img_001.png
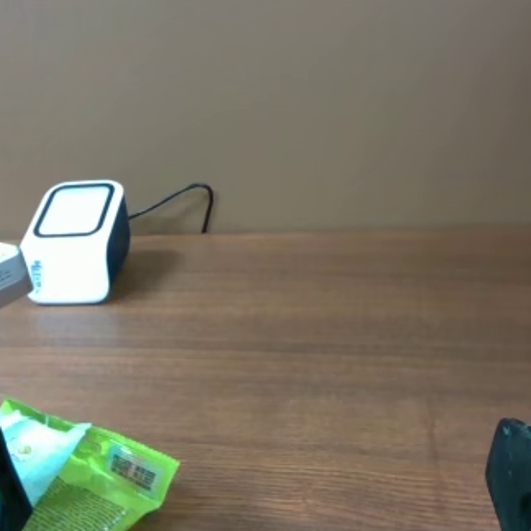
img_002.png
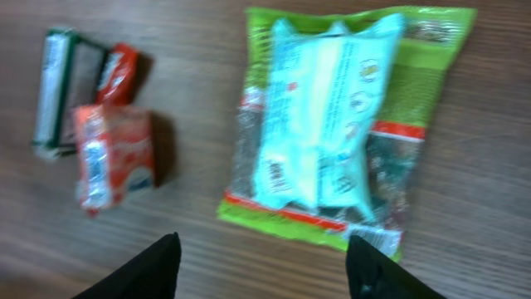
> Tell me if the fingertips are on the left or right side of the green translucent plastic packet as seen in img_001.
right
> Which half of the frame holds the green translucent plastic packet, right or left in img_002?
right
